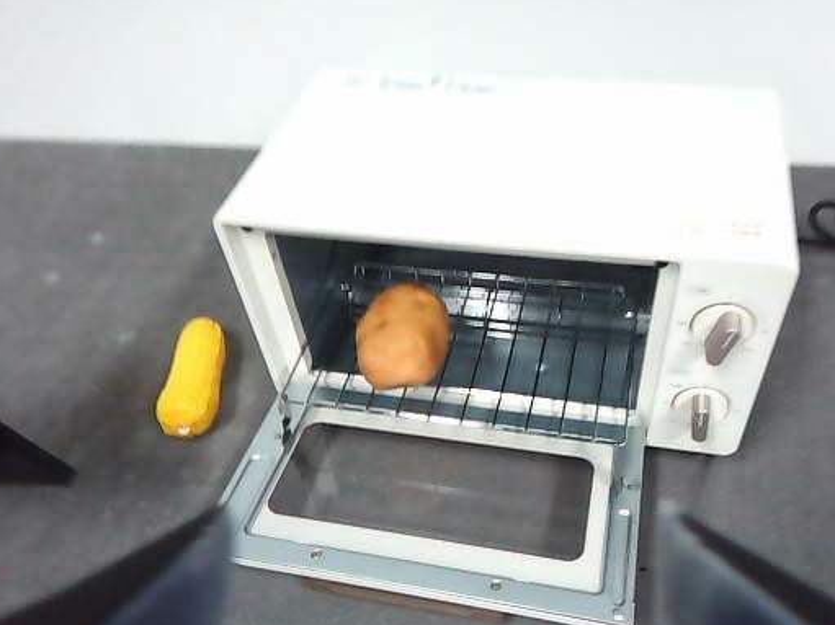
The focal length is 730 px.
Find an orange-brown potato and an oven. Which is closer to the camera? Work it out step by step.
Orange-brown potato: pixel (402, 330), depth ≈ 49.5 cm
Oven: pixel (616, 310), depth ≈ 64.5 cm
Comparison: 49.5 < 64.5
Closer: orange-brown potato
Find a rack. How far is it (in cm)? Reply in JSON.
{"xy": [540, 359], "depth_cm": 61.9}
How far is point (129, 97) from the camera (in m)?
0.913
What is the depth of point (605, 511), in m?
0.510
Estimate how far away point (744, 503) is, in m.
0.543
